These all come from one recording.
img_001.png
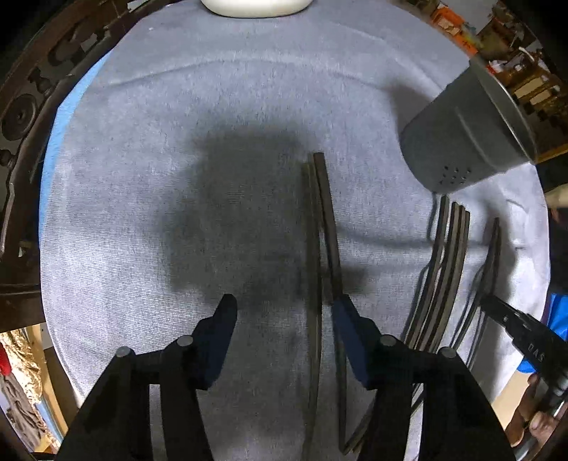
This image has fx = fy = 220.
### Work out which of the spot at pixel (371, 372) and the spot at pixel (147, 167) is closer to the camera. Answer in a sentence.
The spot at pixel (371, 372) sits closer.

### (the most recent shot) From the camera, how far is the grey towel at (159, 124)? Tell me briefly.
About 13.2 centimeters.

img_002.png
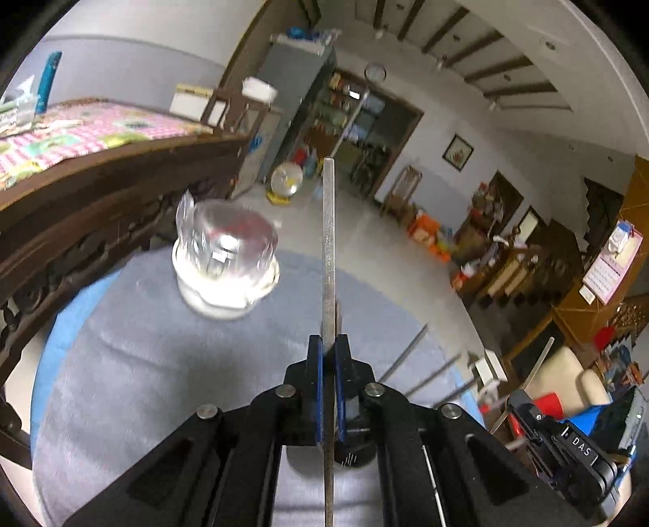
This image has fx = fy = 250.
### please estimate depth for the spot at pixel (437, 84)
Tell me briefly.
Depth: 300.5 centimeters.

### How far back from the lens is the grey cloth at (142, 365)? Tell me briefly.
About 25.0 centimeters.

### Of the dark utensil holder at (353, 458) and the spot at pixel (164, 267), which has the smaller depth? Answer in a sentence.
That's the dark utensil holder at (353, 458).

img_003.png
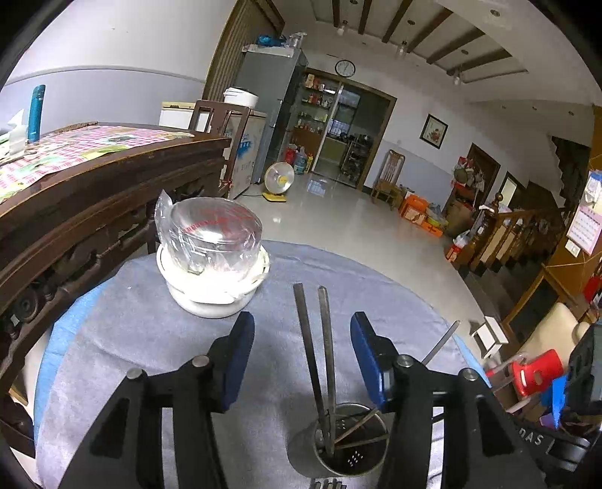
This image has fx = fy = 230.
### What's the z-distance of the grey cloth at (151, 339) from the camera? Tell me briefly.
Around 27.1 centimeters.

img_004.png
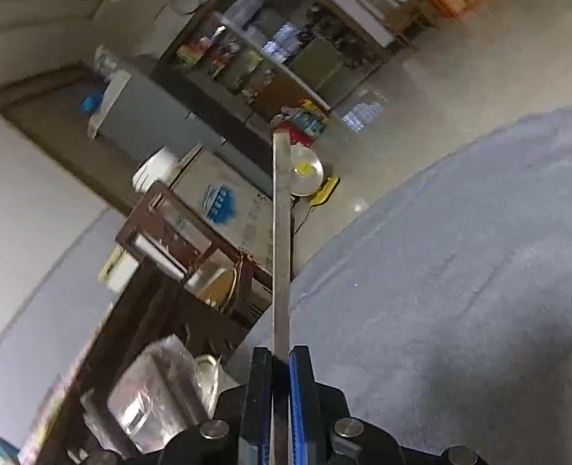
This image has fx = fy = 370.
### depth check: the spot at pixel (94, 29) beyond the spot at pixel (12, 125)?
yes

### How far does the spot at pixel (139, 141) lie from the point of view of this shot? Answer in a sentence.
It's 271.3 centimeters away.

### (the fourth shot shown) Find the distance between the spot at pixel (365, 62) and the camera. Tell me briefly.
Estimated at 418.7 centimeters.

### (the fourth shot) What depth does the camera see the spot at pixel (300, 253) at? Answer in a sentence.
It's roughly 230.3 centimeters from the lens.

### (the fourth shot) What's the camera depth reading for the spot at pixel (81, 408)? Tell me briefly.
Depth: 48.7 centimeters.

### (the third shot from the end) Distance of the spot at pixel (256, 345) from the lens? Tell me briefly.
Around 37.9 centimeters.

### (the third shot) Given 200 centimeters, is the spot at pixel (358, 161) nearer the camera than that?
no

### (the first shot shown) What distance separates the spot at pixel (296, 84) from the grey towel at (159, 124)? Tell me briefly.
Estimated: 11.6 centimeters.

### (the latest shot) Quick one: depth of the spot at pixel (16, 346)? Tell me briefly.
About 124.6 centimeters.

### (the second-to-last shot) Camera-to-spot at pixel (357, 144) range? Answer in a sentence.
Its depth is about 428.5 centimeters.

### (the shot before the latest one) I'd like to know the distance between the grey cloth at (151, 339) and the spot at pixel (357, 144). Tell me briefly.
Around 491.1 centimeters, point to point.

